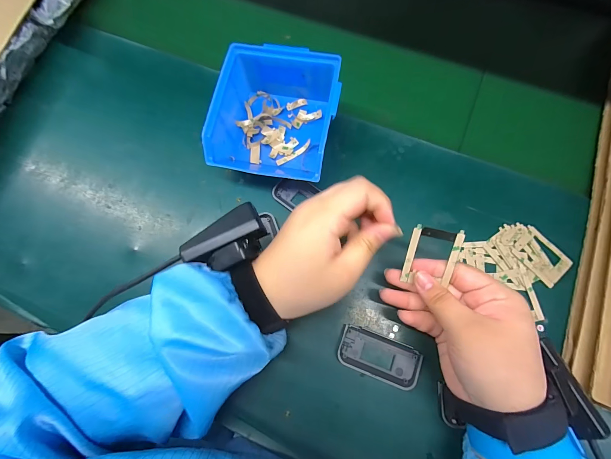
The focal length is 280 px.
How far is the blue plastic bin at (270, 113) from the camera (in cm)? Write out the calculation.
Endpoints: (283, 46), (259, 175)
Actual span ≈ 14.5 cm
Span in pixels = √((283 - 259)² + (175 - 46)²) = 131 px
Depth = focal length · actual span / span in pixels = 280 · 14.5 / 131 = 31.0 cm
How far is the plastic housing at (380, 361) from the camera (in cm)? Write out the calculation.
Endpoints: (339, 342), (419, 373)
Actual span ≈ 8.3 cm
Span in pixels = √((419 - 339)² + (373 - 342)²) = 86 px
Depth = focal length · actual span / span in pixels = 280 · 8.3 / 86 = 27.0 cm
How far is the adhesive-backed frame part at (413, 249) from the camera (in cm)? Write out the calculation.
Endpoints: (420, 224), (404, 282)
Actual span ≈ 5.1 cm
Span in pixels = √((420 - 404)² + (282 - 224)²) = 60 px
Depth = focal length · actual span / span in pixels = 280 · 5.1 / 60 = 23.8 cm
